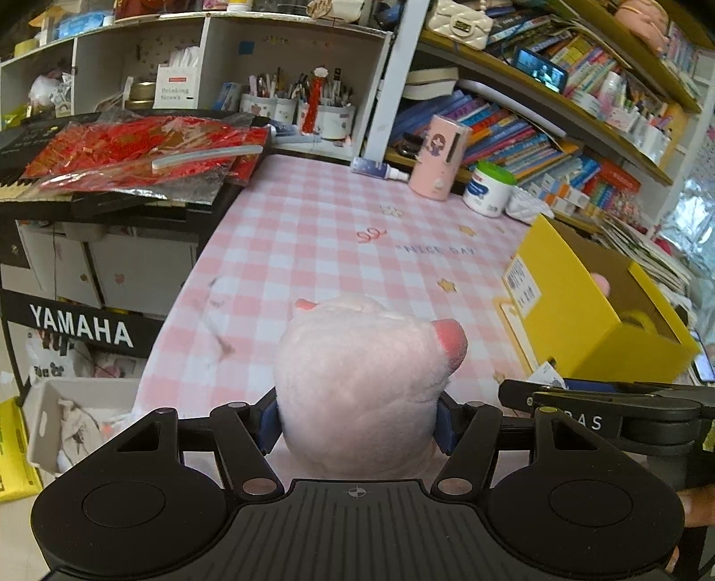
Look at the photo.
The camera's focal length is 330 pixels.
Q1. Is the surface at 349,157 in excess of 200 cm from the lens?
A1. No

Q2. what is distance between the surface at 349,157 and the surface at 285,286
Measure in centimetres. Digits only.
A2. 51.7

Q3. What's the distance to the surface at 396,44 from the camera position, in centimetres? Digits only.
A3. 49.9

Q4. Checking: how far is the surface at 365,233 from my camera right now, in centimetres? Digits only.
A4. 47.3

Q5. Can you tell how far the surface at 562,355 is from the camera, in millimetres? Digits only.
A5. 316

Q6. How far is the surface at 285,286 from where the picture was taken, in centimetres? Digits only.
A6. 35.0

